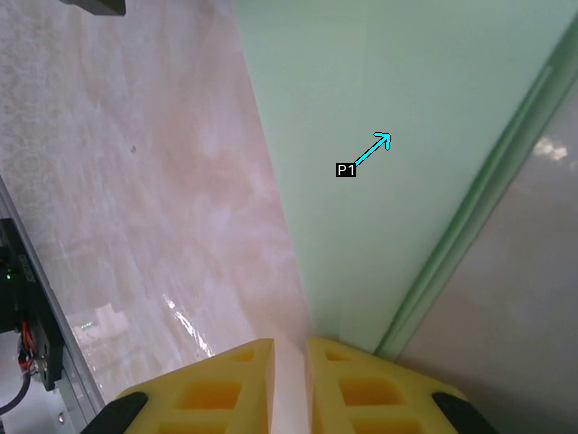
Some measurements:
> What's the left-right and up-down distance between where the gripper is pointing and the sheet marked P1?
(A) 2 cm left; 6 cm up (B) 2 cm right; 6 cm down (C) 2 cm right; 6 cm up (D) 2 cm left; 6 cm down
C
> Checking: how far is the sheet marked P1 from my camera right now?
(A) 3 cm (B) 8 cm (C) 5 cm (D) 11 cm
B
